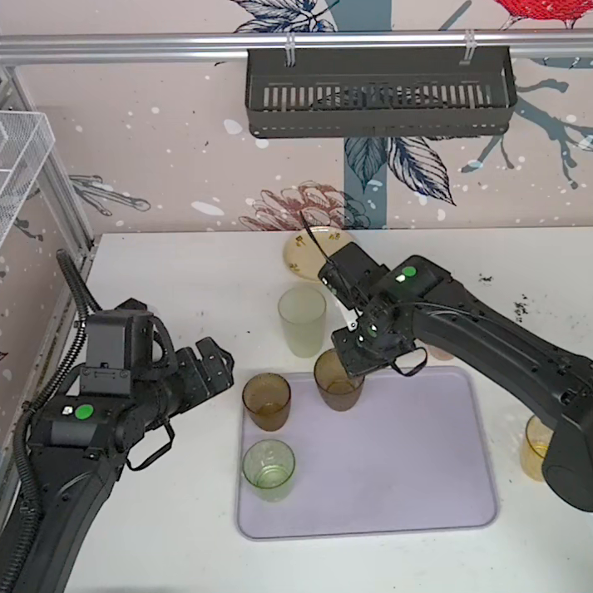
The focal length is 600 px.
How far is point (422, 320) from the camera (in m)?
0.616
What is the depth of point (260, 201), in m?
1.213
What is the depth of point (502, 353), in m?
0.580
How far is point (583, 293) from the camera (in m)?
1.138
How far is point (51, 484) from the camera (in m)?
0.483
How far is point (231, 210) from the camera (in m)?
1.230
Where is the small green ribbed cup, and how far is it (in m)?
(268, 463), 0.907 m
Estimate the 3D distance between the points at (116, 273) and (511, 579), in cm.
88.2
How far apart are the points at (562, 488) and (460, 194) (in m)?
0.740
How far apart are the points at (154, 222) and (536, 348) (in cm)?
90.2
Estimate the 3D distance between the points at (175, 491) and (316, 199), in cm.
61.2
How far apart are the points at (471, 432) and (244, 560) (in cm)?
38.9
